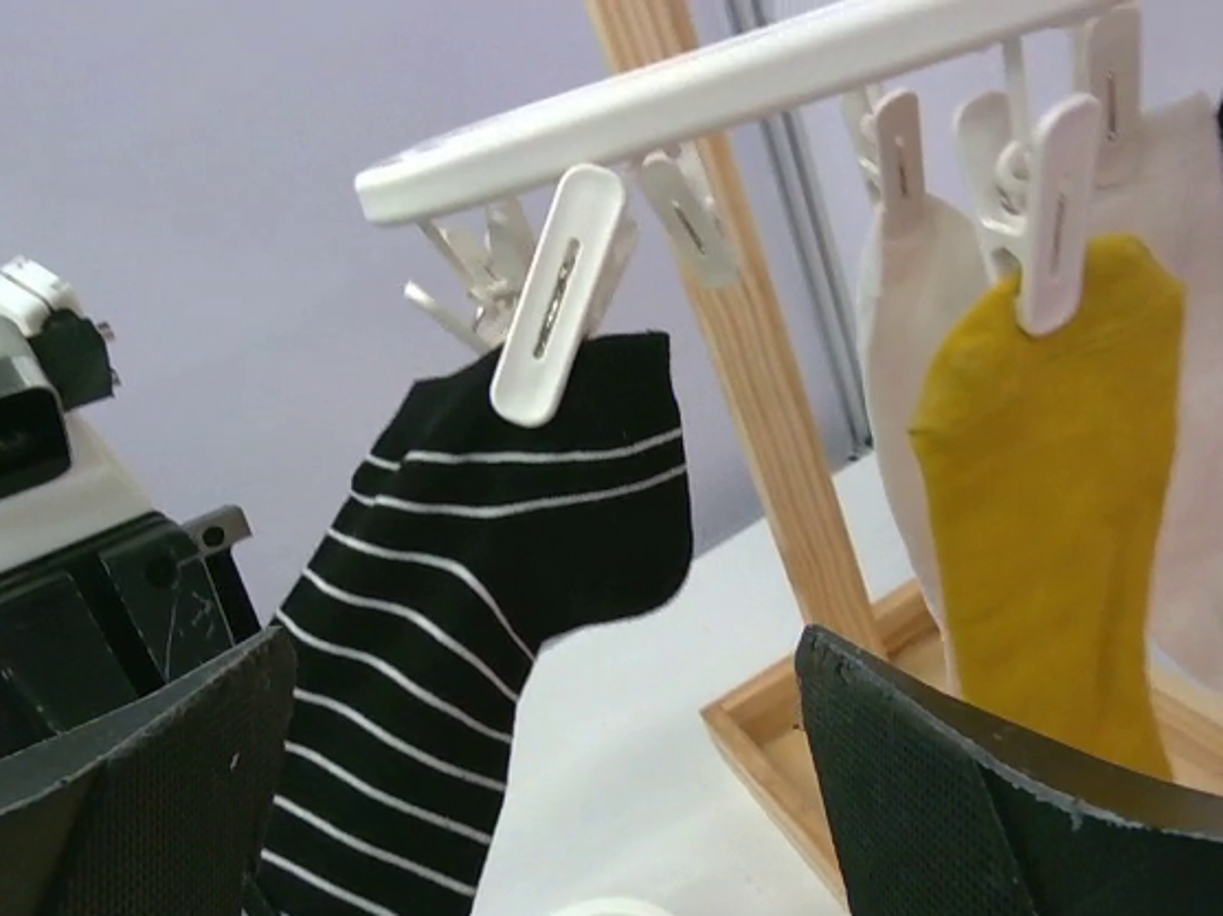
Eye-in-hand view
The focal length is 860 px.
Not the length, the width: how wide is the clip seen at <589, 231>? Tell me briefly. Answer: The clip seen at <589, 231>: about 0.7 inches.
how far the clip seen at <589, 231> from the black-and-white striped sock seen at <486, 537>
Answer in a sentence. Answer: It's about 2.8 inches.
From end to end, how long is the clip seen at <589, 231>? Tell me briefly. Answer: Around 2.2 inches, longest side.
